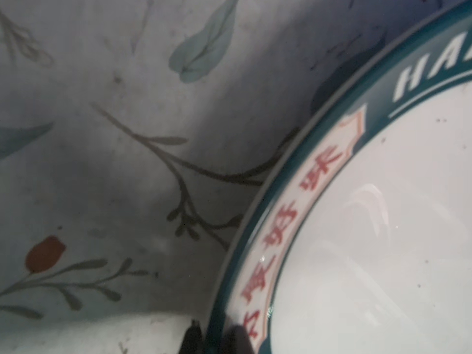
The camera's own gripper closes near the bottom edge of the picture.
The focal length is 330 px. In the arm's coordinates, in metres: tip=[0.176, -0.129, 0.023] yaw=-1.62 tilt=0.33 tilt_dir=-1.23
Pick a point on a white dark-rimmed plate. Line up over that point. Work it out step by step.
White dark-rimmed plate: pixel (462, 221)
Going straight down, the gripper lands at: (194, 304)
Gap right in the picture ~ 0.100 m
Gap up in the picture ~ 0.017 m
Picture right, in the arm's axes = (cos(yaw), sin(yaw)) = (cos(-1.62), sin(-1.62)) = (-0.049, -0.999)
Picture up, in the arm's axes = (-sin(yaw), cos(yaw)) = (0.999, -0.049)
Move = gap right * picture right + gap up * picture up = 0.100 * (-0.049, -0.999) + 0.017 * (0.999, -0.049) = (0.012, -0.101) m
New position = tip + move = (0.176, -0.129) + (0.012, -0.101) = (0.188, -0.230) m
Length of the move = sqrt(0.012**2 + (-0.101)**2) = 0.102 m
Lined up to begin with (within 0.02 m)? 0.102 >= 0.02, so no
